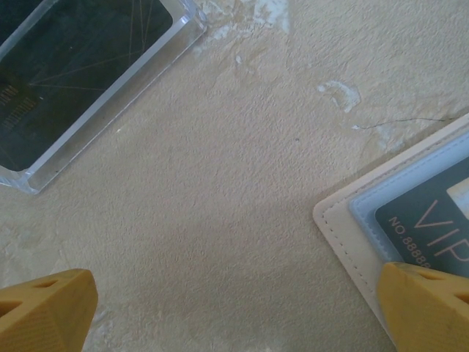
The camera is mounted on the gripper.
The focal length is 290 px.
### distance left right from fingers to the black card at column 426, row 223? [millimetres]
right: 62 mm

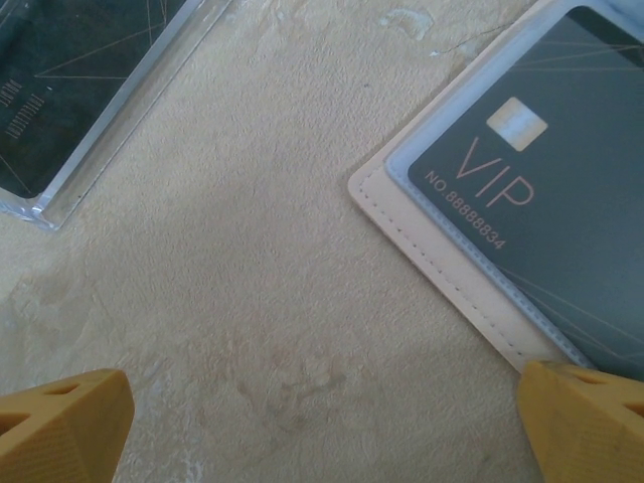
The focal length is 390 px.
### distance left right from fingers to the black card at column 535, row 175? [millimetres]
right: 53 mm

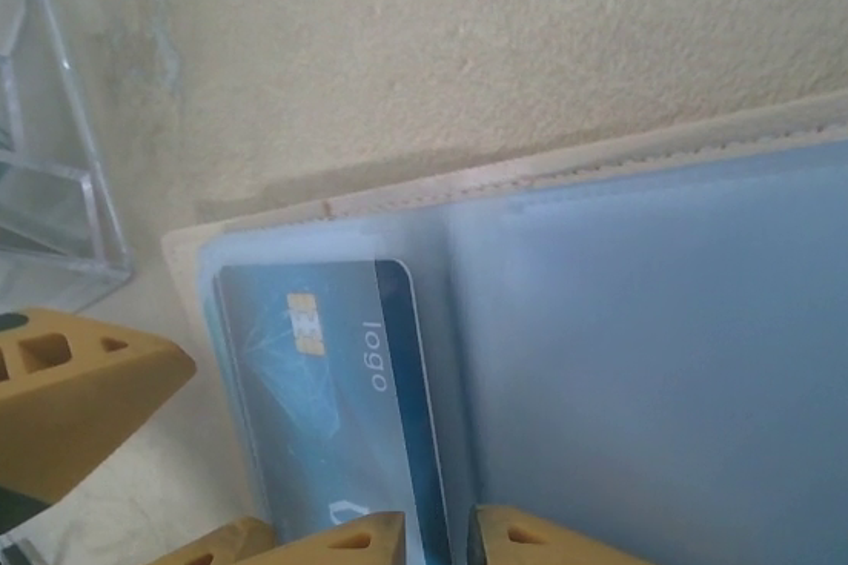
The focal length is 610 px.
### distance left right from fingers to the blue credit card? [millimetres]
left: 22 mm

